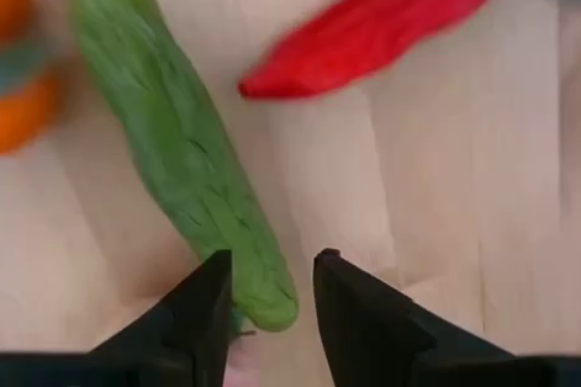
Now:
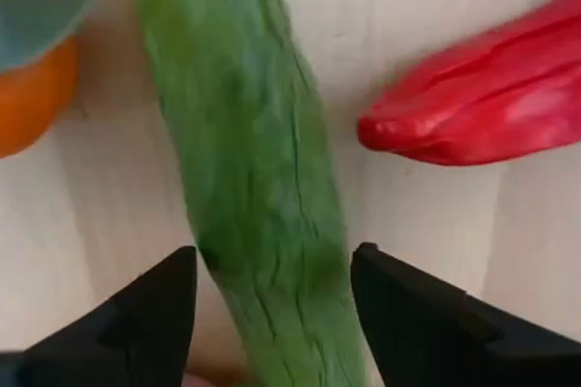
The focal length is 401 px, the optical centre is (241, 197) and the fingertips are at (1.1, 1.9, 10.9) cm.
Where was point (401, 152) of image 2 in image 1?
[269, 98]
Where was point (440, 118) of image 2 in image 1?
[286, 73]
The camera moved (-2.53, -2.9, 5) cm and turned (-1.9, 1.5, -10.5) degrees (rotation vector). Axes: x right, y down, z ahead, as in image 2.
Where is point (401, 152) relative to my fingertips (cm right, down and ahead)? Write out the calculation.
In image 1: (269, 98)
Lens distortion: small
With the camera's turn undone = (269, 98) rotated by (1.9, -1.5, 10.5) degrees = (278, 90)
Shift in x = 278 - 401 = -123 px
Pixels from centre = 278 - 241 = 37 px
Depth = (focal length × move right - pixels from centre × move ahead) / shift = (401 × (-2.53) - 37 × 5) / (-123) = (-1014.53 - 185) / (-123) = -1199.53 / (-123) = 9.8 cm
Right of the camera = (x - centre x) × depth / focal length = (401 - 241) × 9.8 / 401 = 3.9 cm
Down from the camera = (y - centre y) × depth / focal length = (152 - 197) × 9.8 / 401 = -1.1 cm
Offset = (right, down, depth) - fingertips = (3.9, -1.1, 9.8) - (1.1, 1.9, 10.9) = (2.8, -3.0, -1.1) cm
Between the fingers? no
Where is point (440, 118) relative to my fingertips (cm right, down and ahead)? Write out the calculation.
In image 1: (286, 73)
Lens distortion: small
With the camera's turn undone = (286, 73) rotated by (1.9, -1.5, 10.5) degrees = (299, 68)
Shift in x = 299 - 440 = -141 px
Pixels from centre = 299 - 241 = 58 px
Depth = (focal length × move right - pixels from centre × move ahead) / shift = (401 × (-2.53) - 58 × 5) / (-141) = (-1014.53 - 290) / (-141) = -1304.53 / (-141) = 9.3 cm
Right of the camera = (x - centre x) × depth / focal length = (440 - 241) × 9.3 / 401 = 4.6 cm
Down from the camera = (y - centre y) × depth / focal length = (118 - 197) × 9.3 / 401 = -1.8 cm
Offset = (right, down, depth) - fingertips = (4.6, -1.8, 9.3) - (1.1, 1.9, 10.9) = (3.5, -3.7, -1.6) cm
Between the fingers? no
